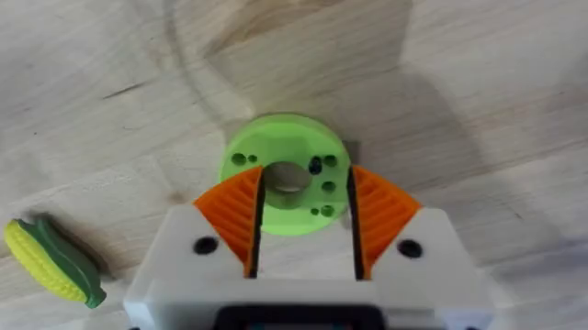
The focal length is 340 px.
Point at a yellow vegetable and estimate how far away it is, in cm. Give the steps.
Pixel: (50, 261)
Edges: (11, 220), (104, 298)
Size in the image = √((104 - 11)² + (298 - 220)²) = 121 px
Real size ≈ 9.5 cm
Depth = focal length · real size / size in the image = 340 · 9.5 / 121 = 26.7 cm
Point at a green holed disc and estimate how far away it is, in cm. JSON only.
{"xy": [286, 137], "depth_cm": 20.4}
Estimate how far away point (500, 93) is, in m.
0.205
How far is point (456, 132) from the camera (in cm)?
21.9
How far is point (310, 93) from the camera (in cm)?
21.0
